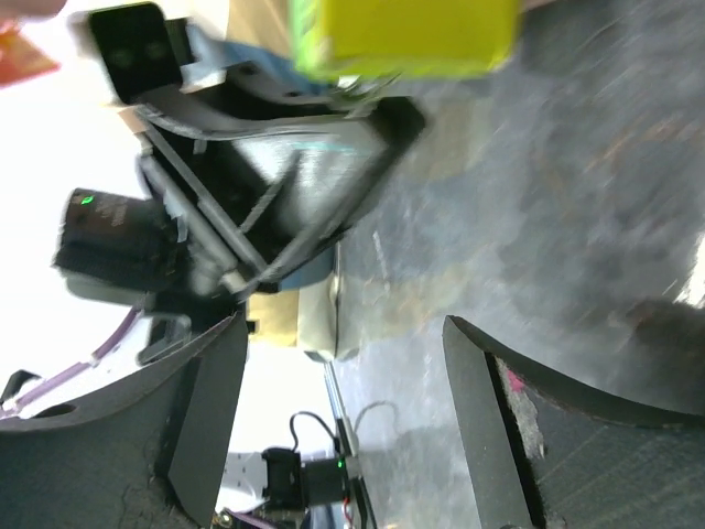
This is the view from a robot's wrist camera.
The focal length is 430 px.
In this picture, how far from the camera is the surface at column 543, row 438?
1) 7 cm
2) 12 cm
1

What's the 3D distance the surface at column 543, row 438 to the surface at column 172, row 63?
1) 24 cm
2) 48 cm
1

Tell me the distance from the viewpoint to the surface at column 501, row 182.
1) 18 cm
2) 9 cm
1

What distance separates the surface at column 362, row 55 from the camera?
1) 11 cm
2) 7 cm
1

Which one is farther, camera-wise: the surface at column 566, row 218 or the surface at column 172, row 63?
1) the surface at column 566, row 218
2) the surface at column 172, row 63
2

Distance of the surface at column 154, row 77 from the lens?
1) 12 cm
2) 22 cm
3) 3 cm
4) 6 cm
2

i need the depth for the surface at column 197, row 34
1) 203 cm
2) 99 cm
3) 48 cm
3

